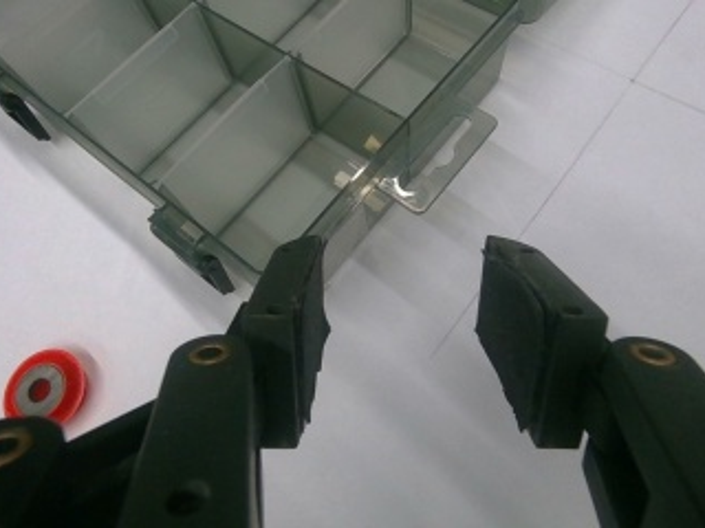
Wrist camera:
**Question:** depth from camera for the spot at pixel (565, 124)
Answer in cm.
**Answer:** 18.4 cm.

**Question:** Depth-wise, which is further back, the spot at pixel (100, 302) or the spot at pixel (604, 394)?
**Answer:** The spot at pixel (100, 302).

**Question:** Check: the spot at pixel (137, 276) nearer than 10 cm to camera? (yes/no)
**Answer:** No.

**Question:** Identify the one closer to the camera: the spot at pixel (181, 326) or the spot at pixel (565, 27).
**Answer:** The spot at pixel (181, 326).

